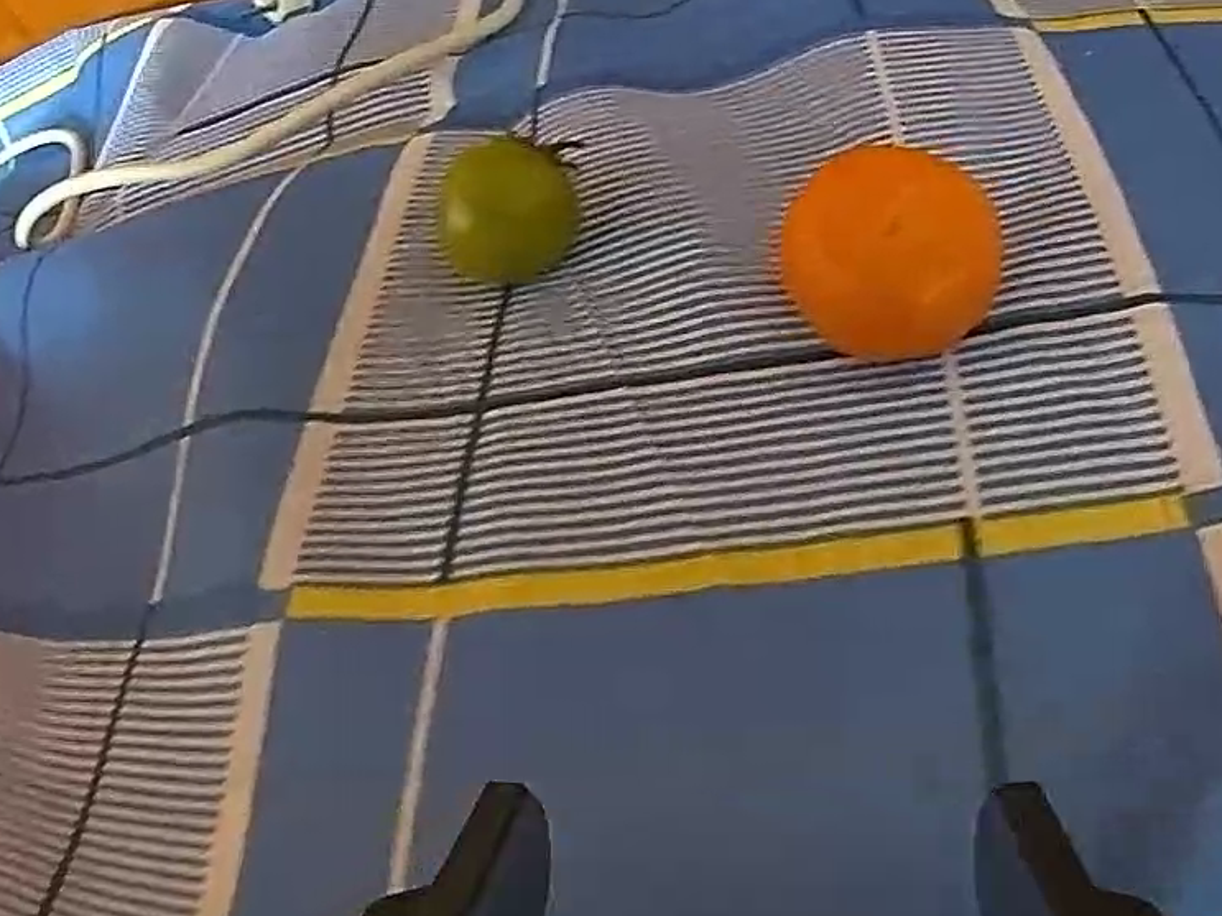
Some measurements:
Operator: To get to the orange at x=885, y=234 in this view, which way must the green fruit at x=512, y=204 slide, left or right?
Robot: right
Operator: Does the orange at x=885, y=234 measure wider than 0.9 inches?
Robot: Yep.
